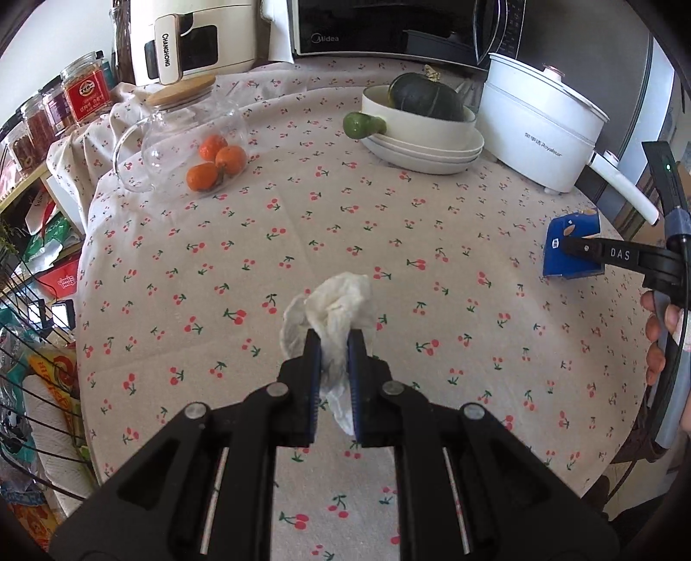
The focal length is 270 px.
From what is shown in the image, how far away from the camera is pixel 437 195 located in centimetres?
27.5

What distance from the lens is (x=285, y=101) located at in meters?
0.347

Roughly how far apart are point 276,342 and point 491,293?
0.601ft

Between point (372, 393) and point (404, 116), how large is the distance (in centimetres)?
27.1

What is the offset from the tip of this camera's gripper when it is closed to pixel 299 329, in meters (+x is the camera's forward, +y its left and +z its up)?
(0.008, 0.018, 0.004)

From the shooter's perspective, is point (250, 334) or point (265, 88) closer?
point (250, 334)

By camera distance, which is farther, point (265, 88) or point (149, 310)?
point (265, 88)

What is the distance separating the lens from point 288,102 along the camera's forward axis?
35.0cm

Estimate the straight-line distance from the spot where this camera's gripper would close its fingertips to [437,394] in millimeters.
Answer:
89

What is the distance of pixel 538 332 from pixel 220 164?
1.240 ft

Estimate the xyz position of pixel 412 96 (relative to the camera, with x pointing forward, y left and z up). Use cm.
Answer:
(25.7, -9.4, 20.9)

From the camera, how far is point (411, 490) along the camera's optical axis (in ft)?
0.128

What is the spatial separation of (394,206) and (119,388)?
306mm

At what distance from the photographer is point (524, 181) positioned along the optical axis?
12.72 inches

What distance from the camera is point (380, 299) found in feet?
0.658

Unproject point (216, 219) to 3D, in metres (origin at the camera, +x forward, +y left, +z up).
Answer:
(0.249, 0.120, 0.053)

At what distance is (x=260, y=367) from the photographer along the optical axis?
16.5cm

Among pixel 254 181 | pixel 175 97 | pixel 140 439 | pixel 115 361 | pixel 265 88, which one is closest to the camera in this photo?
pixel 140 439

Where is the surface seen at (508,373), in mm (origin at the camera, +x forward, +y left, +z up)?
(160, -134, -78)

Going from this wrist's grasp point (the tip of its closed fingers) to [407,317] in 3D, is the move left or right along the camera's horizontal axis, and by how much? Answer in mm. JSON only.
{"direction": "right", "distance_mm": 55}

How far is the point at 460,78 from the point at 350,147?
338 millimetres

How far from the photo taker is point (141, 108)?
0.276 m

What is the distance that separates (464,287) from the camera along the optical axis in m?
0.208

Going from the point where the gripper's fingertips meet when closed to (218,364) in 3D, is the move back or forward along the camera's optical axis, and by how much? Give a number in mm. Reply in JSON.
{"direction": "forward", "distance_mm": 34}

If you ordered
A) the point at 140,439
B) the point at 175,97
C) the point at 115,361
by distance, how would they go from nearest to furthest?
1. the point at 140,439
2. the point at 115,361
3. the point at 175,97

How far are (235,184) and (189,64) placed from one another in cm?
25.4

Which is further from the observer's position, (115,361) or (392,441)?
(115,361)
